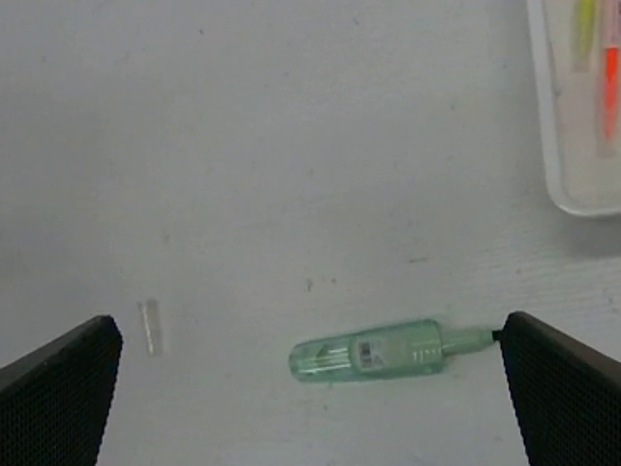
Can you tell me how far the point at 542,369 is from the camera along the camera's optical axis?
0.127 metres

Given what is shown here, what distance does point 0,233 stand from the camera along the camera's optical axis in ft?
1.511

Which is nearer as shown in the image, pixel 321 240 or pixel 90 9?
pixel 321 240

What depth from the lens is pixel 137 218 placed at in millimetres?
419

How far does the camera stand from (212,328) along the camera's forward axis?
0.385 m

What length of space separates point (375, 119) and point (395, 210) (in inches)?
2.15

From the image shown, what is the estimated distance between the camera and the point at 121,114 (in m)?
0.440

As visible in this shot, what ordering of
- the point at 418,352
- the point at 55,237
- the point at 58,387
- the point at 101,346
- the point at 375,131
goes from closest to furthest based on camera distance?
the point at 58,387 < the point at 101,346 < the point at 418,352 < the point at 375,131 < the point at 55,237

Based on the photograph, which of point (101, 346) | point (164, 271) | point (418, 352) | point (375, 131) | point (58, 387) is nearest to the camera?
point (58, 387)

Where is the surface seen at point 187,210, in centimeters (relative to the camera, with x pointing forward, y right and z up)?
(40.6, -7.7, 1.4)

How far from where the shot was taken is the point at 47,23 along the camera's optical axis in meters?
0.480

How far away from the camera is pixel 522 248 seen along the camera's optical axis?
0.328 meters

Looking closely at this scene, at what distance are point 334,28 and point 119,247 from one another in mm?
192

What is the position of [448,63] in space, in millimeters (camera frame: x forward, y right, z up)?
(360, 77, 94)

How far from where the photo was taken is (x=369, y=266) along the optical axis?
1.169 ft

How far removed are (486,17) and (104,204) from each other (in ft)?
0.866

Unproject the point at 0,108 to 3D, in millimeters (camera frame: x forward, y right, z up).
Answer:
(483, -230, 93)

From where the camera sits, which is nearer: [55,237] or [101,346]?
[101,346]

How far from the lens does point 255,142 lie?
0.397 metres

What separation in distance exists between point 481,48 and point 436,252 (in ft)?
0.376

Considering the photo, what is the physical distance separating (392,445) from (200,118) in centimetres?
22.9

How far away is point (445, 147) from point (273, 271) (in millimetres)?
119

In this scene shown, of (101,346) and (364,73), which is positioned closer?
(101,346)
